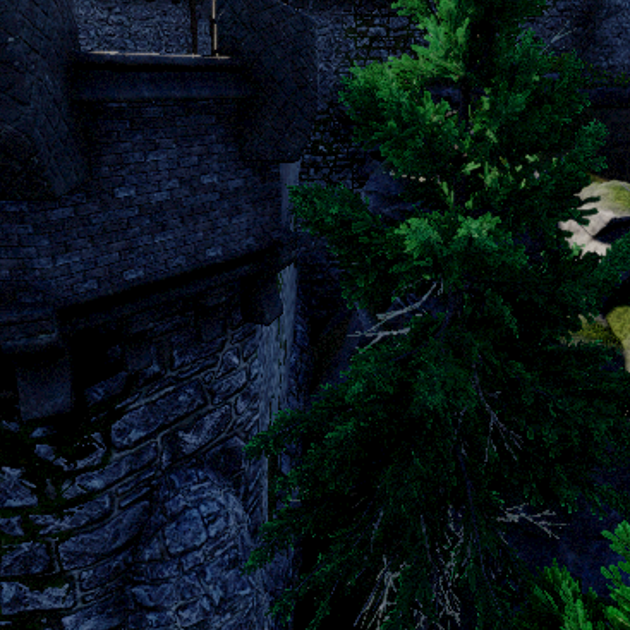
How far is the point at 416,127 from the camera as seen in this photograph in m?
6.07

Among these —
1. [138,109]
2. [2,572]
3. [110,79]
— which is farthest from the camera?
[2,572]

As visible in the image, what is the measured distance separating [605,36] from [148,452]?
88.1ft

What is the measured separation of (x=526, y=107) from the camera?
6.11m

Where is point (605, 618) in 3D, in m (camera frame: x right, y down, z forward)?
(2.38, 2.43, 4.57)

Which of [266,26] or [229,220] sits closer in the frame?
[266,26]

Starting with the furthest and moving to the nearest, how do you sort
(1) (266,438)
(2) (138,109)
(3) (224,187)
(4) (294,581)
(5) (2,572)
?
(4) (294,581) > (5) (2,572) > (1) (266,438) > (3) (224,187) > (2) (138,109)

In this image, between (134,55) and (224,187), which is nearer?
(134,55)

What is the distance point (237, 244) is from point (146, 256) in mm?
1289

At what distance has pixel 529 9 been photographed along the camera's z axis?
619cm

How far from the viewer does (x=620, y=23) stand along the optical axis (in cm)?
2281

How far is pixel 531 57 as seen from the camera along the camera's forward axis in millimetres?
5649

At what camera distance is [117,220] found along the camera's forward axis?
6.37 m

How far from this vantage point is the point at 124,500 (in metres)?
8.38

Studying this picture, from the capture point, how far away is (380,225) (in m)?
7.08

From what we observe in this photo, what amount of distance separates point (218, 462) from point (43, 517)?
241 centimetres

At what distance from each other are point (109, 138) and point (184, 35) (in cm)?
1943

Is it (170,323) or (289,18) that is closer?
(289,18)

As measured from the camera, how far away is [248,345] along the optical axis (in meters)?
9.21

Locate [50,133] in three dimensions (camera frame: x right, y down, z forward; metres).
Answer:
(-2.30, -1.65, 5.06)

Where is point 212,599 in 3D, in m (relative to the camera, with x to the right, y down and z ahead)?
(-1.33, 3.86, 8.65)

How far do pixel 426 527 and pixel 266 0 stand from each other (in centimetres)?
709

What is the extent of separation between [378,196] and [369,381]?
10.8m
